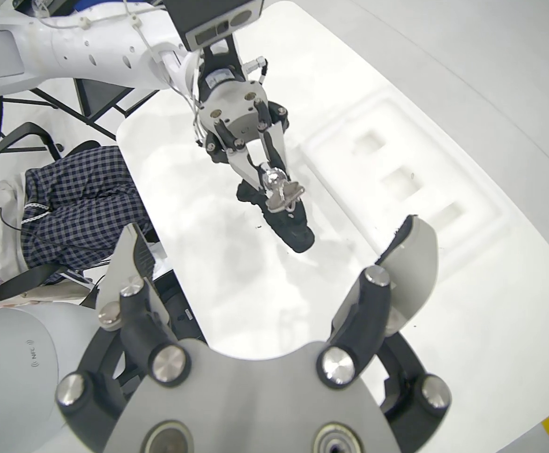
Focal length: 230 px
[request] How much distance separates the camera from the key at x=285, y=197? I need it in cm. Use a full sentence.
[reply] Along the camera's viewing axis, the key at x=285, y=197 is 18.6 centimeters out.
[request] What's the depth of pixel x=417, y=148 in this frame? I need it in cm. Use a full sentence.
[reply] Pixel x=417, y=148 lies at roughly 39.1 centimeters from the camera.
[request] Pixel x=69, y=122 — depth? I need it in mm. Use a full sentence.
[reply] Pixel x=69, y=122 sits 1445 millimeters from the camera.
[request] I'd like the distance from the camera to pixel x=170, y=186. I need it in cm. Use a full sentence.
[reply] From the viewpoint of this photo, pixel x=170, y=186 is 51.4 centimeters away.
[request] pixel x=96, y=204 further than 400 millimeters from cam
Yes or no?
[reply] yes
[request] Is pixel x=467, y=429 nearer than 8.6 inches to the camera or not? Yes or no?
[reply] no
